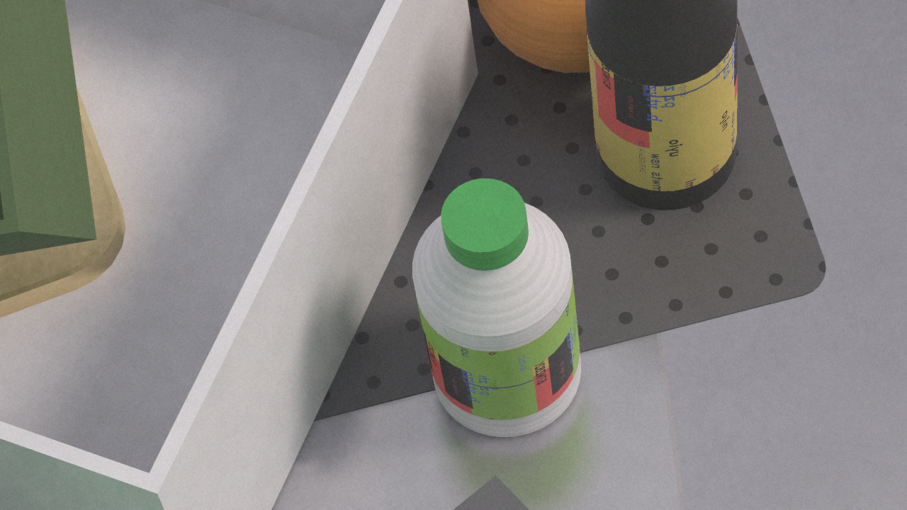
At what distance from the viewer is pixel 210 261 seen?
1107 millimetres

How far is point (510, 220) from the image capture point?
97.0 centimetres

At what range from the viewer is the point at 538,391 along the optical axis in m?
1.035

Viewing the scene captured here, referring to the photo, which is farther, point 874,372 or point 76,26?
point 874,372

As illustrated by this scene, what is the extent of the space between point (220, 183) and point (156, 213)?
0.029 meters

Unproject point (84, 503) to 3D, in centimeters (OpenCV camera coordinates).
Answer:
(-12.8, 8.7, 96.8)

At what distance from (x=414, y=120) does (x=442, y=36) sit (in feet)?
0.114

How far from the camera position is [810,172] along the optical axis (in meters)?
2.119

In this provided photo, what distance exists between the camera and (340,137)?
0.999 meters

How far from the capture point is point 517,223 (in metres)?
0.969

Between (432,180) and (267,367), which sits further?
(432,180)

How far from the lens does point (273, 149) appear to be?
3.709 ft

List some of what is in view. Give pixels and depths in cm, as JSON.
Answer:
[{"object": "bottle", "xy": [498, 311], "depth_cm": 98.5}]

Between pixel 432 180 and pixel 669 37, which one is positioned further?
pixel 432 180

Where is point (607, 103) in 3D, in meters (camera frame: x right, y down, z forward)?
(0.058, -0.058, 1.054)

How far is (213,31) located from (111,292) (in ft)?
0.419

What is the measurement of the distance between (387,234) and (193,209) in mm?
85

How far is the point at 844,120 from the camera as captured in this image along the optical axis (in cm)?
213.9
